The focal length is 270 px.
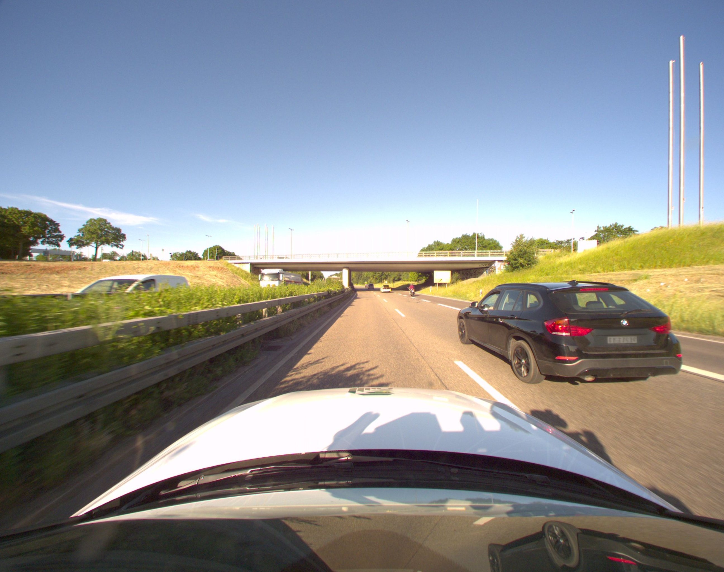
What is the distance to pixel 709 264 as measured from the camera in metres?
15.6

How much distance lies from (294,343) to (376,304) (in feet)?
46.7

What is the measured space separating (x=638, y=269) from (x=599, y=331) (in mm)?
22166

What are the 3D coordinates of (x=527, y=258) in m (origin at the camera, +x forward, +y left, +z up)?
(38.85, -23.04, 3.64)

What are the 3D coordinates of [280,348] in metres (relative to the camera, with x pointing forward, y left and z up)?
(6.68, 2.14, -1.56)

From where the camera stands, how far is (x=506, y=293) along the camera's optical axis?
5048 mm

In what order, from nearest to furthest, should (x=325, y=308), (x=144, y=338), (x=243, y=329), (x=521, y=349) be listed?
(x=144, y=338)
(x=521, y=349)
(x=243, y=329)
(x=325, y=308)

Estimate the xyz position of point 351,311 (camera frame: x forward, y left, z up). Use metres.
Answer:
(15.54, 0.87, -1.54)

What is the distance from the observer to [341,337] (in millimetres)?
7928

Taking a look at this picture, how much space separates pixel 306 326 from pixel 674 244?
30132 mm

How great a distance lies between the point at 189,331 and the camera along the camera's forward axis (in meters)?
3.92

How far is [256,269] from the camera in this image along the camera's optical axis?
69866 millimetres

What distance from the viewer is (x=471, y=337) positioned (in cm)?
643

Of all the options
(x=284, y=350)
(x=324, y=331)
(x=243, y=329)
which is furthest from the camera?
(x=324, y=331)

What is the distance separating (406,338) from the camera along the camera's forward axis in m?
7.54

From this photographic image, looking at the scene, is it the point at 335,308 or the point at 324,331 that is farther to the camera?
the point at 335,308

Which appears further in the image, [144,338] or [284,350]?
[284,350]

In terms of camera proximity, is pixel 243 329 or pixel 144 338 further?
pixel 243 329

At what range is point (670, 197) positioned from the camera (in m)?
28.9

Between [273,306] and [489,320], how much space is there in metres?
5.98

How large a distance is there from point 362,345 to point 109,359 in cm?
487

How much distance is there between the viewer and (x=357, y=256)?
2114 inches

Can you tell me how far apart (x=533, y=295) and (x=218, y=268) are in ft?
218
